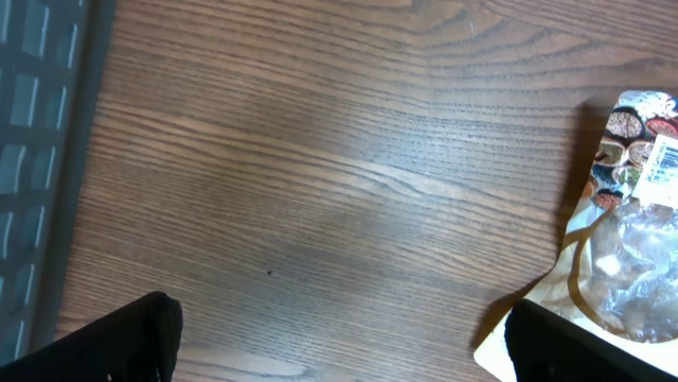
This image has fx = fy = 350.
Where along the depth axis is the white barcode label located at (655, 190), counting from the camera?

20.4cm

How far across, left or right, is the white barcode label located at (655, 190) from the jaws?

18.9cm right

